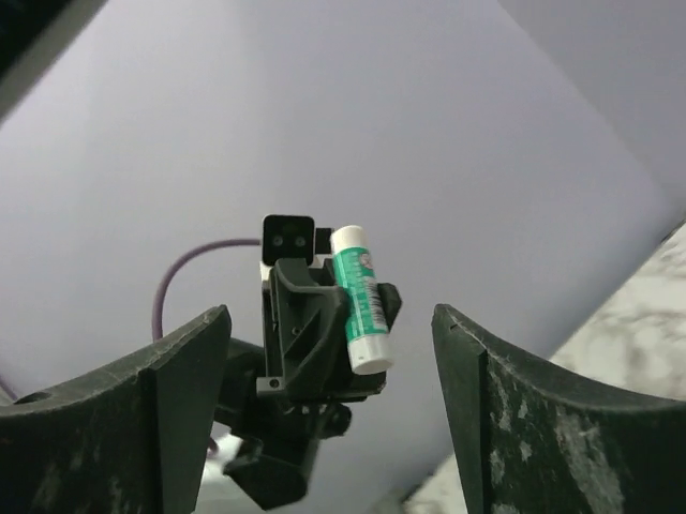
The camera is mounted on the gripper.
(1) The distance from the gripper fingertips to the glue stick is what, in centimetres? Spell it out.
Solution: four centimetres
